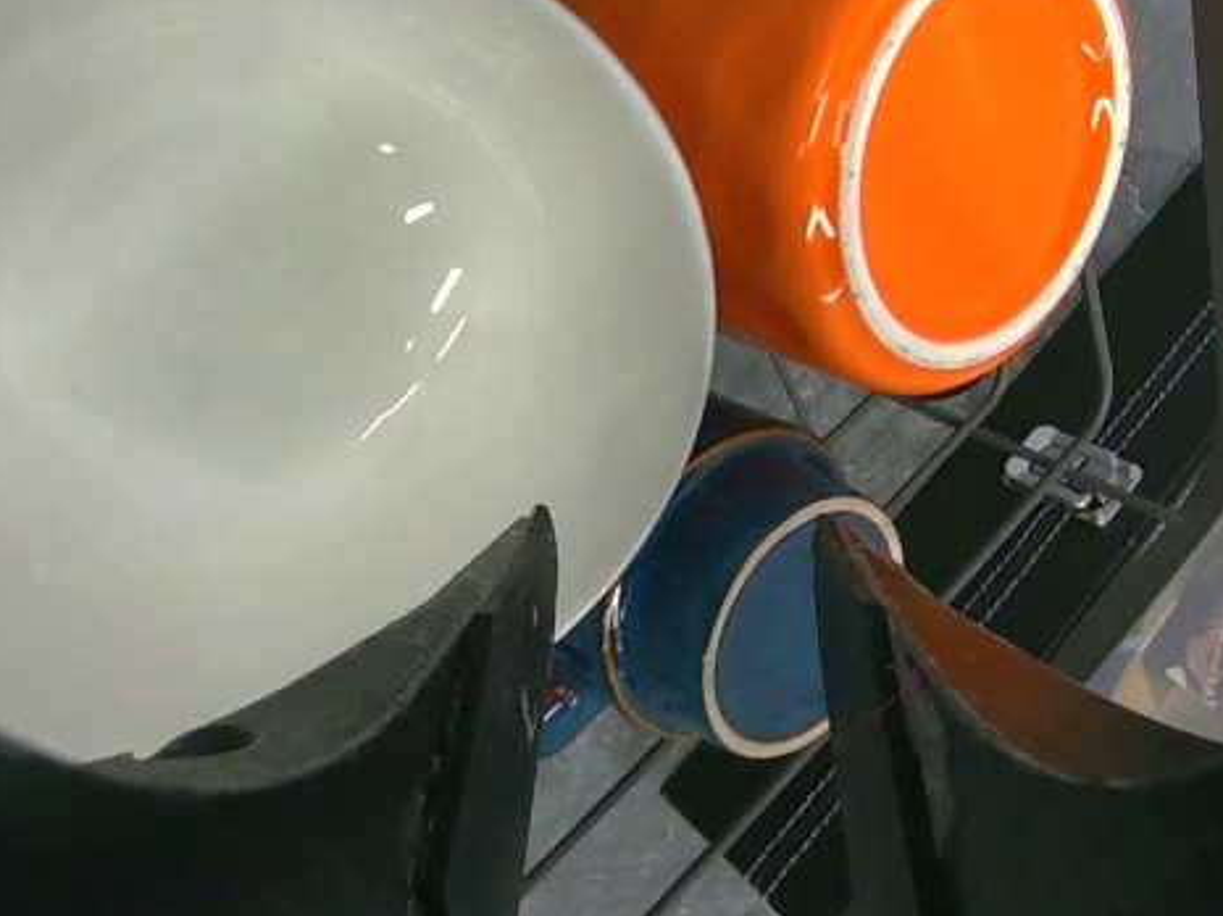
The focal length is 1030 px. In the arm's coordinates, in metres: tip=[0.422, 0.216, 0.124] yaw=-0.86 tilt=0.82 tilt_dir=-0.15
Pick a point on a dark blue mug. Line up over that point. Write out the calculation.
Dark blue mug: pixel (711, 625)
Where the gripper would land: (559, 465)
Error right in the picture ≈ 0.012 m
Error up in the picture ≈ -0.023 m
Picture right, in the arm's axes = (cos(yaw), sin(yaw)) = (cos(-0.86), sin(-0.86)) = (0.652, -0.758)
Picture up, in the arm's axes = (-sin(yaw), cos(yaw)) = (0.758, 0.652)
Move = error right × picture right + error up × picture up = 0.012 × (0.652, -0.758) + (-0.023) × (0.758, 0.652) = (-0.010, -0.024) m
Goal = tip + move = (0.422, 0.216) + (-0.010, -0.024) = (0.412, 0.192) m
Length of the move = √((-0.010)² + (-0.024)²) = 0.026 m
Lined up already (within 0.02 m)? 0.026 ≥ 0.02, so no
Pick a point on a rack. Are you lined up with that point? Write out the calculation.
Rack: pixel (1219, 6)
Where the gripper would land: (559, 465)
Error right in the picture ≈ 0.120 m
Error up in the picture ≈ 0.072 m
Picture right, in the arm's axes = (cos(yaw), sin(yaw)) = (cos(-0.86), sin(-0.86)) = (0.652, -0.758)
Picture up, in the arm's axes = (-sin(yaw), cos(yaw)) = (0.758, 0.652)
Move = error right × picture right + error up × picture up = 0.120 × (0.652, -0.758) + 0.072 × (0.758, 0.652) = (0.133, -0.044) m
Goal = tip + move = (0.422, 0.216) + (0.133, -0.044) = (0.555, 0.172) m
Length of the move = √(0.133² + (-0.044)²) = 0.140 m
Lined up (within 0.02 m)? 0.140 ≥ 0.02, so no
